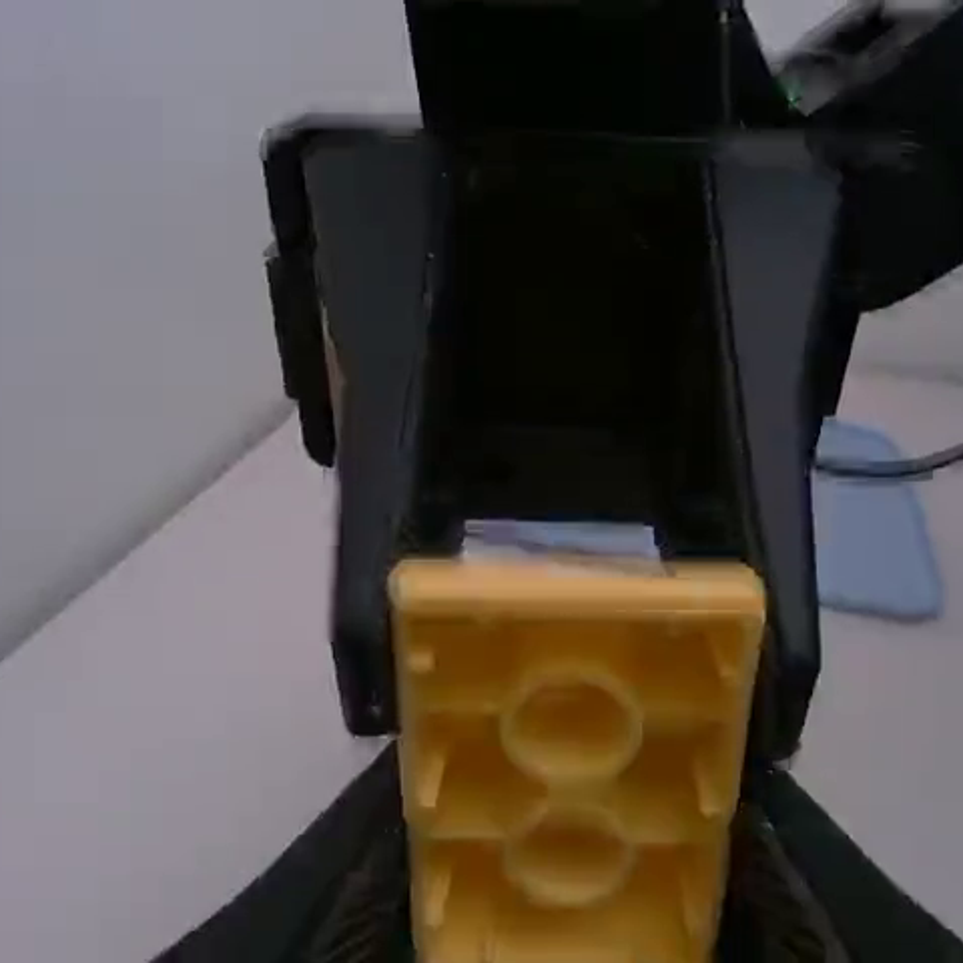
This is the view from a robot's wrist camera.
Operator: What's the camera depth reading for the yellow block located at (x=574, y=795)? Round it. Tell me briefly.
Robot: It's roughly 7 centimeters from the lens.
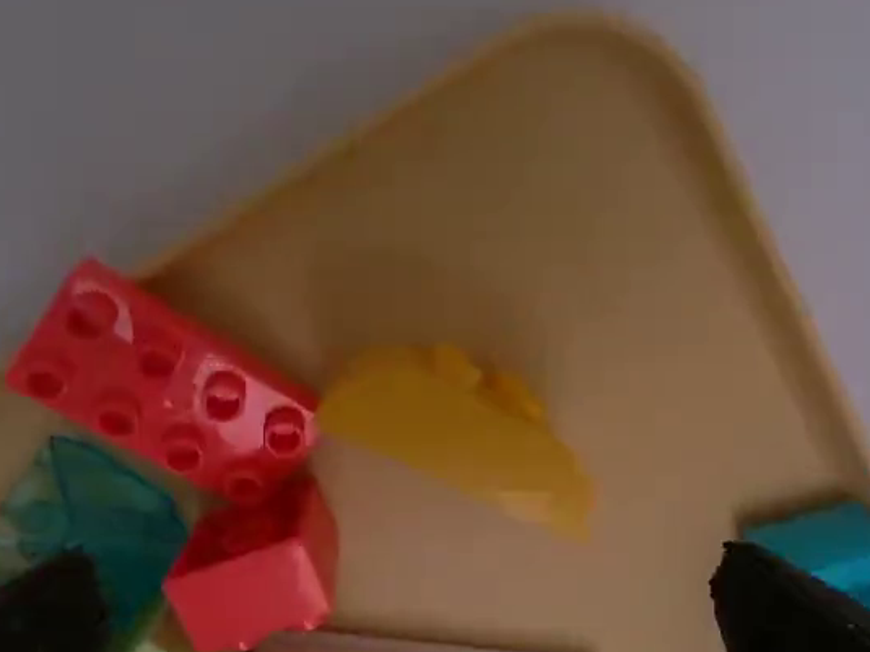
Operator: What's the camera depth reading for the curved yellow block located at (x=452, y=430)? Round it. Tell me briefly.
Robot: It's roughly 13 centimeters from the lens.
